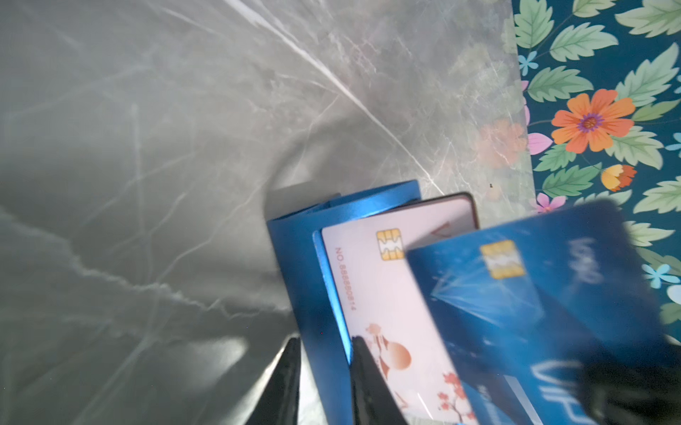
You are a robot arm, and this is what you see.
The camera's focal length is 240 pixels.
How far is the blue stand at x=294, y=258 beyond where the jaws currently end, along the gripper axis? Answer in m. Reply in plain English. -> Measured along the approach axis, the fingertips are short of the blue stand at x=294, y=258 by 0.017 meters.
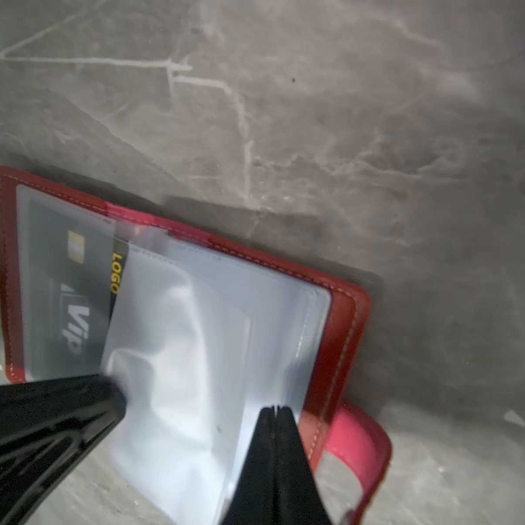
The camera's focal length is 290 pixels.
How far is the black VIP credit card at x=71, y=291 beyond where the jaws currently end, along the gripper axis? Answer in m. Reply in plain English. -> Measured along the approach axis, the fingertips are short of the black VIP credit card at x=71, y=291 by 0.038 meters.
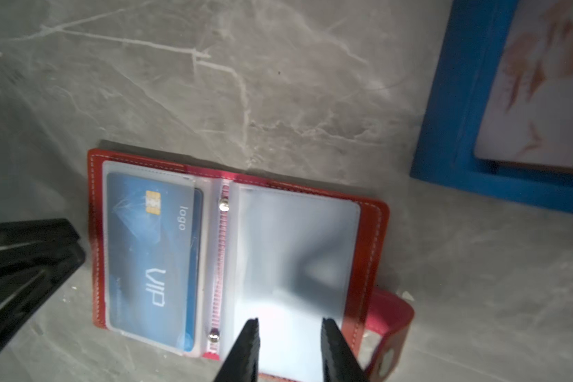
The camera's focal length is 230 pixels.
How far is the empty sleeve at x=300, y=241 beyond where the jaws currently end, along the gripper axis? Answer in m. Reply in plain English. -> Measured along the approach axis, the fingertips are short of the empty sleeve at x=300, y=241 by 0.031 meters.
